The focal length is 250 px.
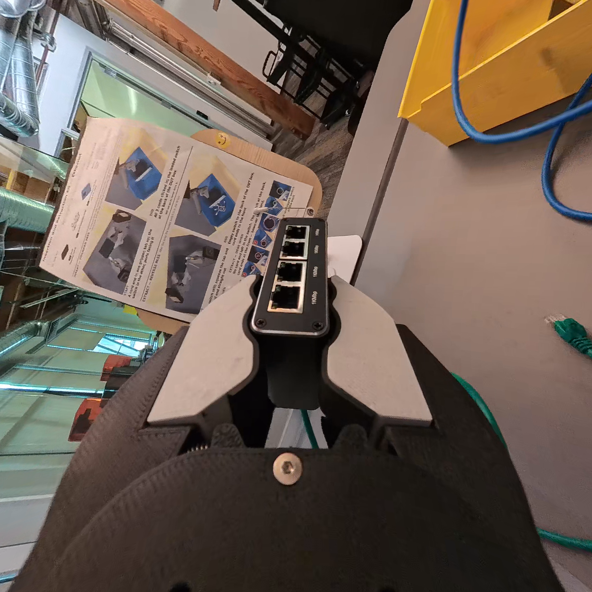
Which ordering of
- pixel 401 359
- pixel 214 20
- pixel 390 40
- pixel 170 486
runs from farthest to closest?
pixel 214 20, pixel 390 40, pixel 401 359, pixel 170 486

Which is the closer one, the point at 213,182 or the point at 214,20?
the point at 213,182

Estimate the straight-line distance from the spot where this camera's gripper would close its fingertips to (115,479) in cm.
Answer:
11.0

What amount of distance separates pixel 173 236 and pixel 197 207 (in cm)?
6.1

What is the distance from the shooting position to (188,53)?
2.239m

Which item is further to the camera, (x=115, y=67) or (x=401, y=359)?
(x=115, y=67)

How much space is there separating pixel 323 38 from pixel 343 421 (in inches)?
40.31

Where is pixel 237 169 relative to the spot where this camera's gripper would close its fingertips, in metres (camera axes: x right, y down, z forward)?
(-0.096, -0.198, 0.262)

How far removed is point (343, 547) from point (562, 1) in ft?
1.438

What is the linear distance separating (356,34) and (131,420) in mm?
1067

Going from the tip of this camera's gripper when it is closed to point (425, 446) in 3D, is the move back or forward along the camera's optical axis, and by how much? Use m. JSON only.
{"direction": "back", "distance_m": 0.087}

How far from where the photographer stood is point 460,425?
2.41 inches

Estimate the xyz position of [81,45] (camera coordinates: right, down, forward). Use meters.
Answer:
(-2.443, -2.851, 2.830)

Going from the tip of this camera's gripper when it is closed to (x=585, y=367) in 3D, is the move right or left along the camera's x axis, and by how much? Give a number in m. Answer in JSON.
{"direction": "right", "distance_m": 0.245}

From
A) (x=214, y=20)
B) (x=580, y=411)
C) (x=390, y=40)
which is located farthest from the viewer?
(x=214, y=20)

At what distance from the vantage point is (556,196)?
0.844 ft

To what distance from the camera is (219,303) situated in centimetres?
10.4

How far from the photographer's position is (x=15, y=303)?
430.6 centimetres

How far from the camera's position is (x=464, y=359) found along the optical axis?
28.7cm

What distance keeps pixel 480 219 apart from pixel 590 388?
0.673ft

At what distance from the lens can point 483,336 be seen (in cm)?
27.8

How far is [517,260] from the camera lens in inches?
10.65

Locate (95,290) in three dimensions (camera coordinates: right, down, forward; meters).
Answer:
(-0.320, -0.009, 0.396)

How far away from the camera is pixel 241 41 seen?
3.908 metres

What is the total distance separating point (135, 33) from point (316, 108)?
2.766 metres

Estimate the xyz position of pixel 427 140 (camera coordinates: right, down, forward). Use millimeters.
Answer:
(224, -266, 424)

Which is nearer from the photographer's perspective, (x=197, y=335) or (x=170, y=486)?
(x=170, y=486)
